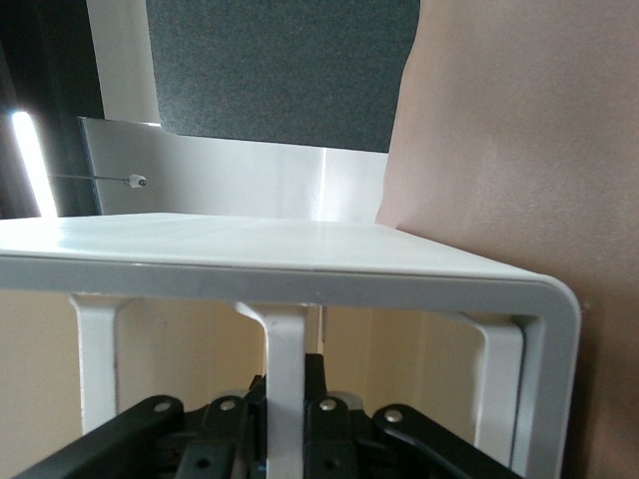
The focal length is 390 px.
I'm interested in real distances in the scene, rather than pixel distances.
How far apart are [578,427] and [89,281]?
164mm

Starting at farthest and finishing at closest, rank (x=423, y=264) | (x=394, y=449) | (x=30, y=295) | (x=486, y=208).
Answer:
(x=486, y=208)
(x=30, y=295)
(x=423, y=264)
(x=394, y=449)

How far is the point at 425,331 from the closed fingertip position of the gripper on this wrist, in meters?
0.077

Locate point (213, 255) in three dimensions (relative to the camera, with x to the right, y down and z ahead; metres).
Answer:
(-0.034, 0.004, 0.122)

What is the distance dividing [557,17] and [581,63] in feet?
0.107

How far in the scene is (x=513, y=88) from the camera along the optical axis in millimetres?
190

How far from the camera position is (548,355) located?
4.68 inches

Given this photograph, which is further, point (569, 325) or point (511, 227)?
point (511, 227)

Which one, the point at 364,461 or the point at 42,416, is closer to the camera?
the point at 364,461

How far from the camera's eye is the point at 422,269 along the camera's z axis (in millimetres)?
117

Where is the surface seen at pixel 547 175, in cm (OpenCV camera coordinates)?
(9.1, -2.8, 15.5)

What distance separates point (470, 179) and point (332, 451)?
0.191 metres

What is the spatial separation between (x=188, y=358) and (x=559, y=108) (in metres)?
0.197

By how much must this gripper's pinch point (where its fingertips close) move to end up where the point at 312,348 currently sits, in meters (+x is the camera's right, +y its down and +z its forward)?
(0.005, -0.009, 0.033)

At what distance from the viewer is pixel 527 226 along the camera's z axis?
0.167 metres

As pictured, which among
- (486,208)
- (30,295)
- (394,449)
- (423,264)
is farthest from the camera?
(486,208)

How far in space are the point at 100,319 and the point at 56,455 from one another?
42mm

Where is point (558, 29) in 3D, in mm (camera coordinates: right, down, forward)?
(96, -87, 156)

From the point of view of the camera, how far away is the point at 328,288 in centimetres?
11.6

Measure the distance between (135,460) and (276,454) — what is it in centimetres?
4.0

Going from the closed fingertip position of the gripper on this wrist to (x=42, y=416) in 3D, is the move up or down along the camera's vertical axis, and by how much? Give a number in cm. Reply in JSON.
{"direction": "down", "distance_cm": 2.1}

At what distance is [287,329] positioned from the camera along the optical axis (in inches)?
4.58

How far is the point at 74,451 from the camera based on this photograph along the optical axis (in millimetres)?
95

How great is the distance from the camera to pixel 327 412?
0.115 meters

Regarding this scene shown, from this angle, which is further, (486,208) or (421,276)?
(486,208)

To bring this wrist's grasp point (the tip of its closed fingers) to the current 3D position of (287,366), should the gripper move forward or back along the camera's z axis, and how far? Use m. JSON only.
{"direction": "back", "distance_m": 0.047}

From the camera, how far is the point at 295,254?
13.3 centimetres
